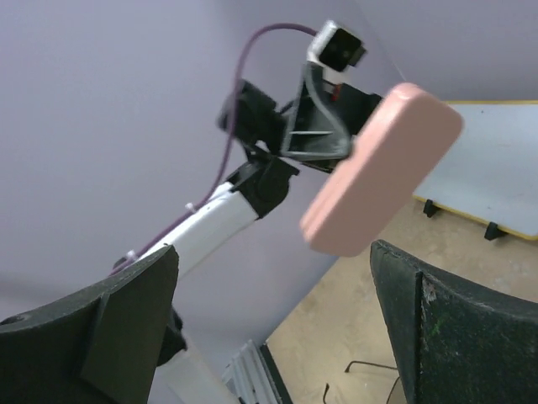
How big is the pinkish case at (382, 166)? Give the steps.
True size ≈ 16.2 cm
Edge pixels: (317, 250), (436, 98)
Size in pixels = √((436 - 317)² + (250 - 98)²) = 193 px
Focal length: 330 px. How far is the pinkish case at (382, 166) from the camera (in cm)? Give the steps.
Depth = focal length × true size / size in pixels = 330 × 16.2 / 193 = 27.7 cm
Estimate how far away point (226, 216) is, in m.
0.427
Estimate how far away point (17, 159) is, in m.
0.599
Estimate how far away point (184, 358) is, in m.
0.459
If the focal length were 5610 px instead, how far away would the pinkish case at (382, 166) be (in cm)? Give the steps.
Depth = focal length × true size / size in pixels = 5610 × 16.2 / 193 = 470.9 cm
